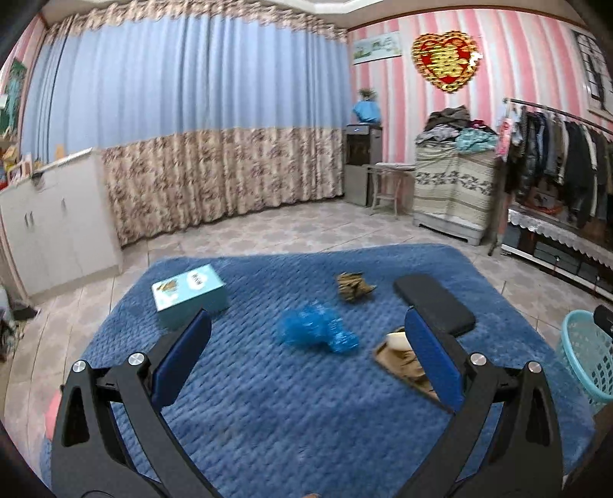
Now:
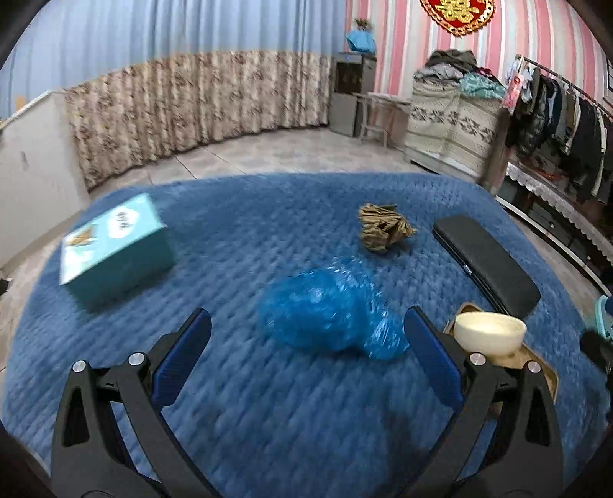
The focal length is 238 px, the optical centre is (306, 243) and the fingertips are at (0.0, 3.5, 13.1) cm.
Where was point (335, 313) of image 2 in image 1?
[311, 324]
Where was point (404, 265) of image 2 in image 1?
[366, 308]
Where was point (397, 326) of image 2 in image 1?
[348, 335]
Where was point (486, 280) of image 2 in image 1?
[426, 314]
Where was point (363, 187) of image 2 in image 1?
[347, 261]
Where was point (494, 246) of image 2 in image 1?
[440, 291]
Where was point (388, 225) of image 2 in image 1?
[353, 284]
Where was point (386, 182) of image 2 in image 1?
[365, 255]
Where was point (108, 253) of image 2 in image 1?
[189, 297]
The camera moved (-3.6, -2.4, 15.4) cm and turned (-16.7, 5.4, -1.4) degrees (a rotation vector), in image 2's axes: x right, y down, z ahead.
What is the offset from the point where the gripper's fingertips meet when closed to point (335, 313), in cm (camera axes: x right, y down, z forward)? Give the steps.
Match in image 1: (311, 324)
Lens distortion: small
Without the rotation = (311, 324) rotated by (16.7, -5.4, 1.4) degrees = (288, 252)
Shift in y = 252 - 313 = -61 px
Pixels from centre = 252 - 243 = 9 px
Depth = (focal length * move down - pixels from centre * move ahead) / shift = (238 * (-2.4) - 9 * 15.4) / (-61) = (-571.2 - 138.6) / (-61) = -709.8 / (-61) = 11.6 cm
Right of the camera = (x - centre x) * depth / focal length = (335 - 306) * 11.6 / 238 = 1.4 cm
Down from the camera = (y - centre y) * depth / focal length = (313 - 243) * 11.6 / 238 = 3.4 cm
From the fingertips = (right, down, depth) - fingertips = (1.4, 3.4, 11.6) - (0.0, 3.5, 13.1) = (1.4, -0.1, -1.5) cm
Between the fingers? yes
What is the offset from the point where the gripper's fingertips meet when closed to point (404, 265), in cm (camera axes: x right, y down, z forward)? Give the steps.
Match in image 1: (366, 308)
Lens distortion: small
Without the rotation = (366, 308) rotated by (16.7, -5.4, 1.4) degrees = (340, 238)
Shift in x = 340 - 404 = -64 px
Pixels from centre = 340 - 306 = 34 px
Depth = (focal length * move right - pixels from centre * move ahead) / shift = (238 * (-3.6) - 34 * 15.4) / (-64) = (-856.8 - 523.6) / (-64) = -1380.4 / (-64) = 21.6 cm
Right of the camera ~ 9.5 cm
Down from the camera ~ 2.1 cm
From the fingertips = (right, down, depth) - fingertips = (9.5, 2.1, 21.6) - (0.0, 3.5, 13.1) = (9.5, -1.4, 8.5) cm
Between the fingers? no
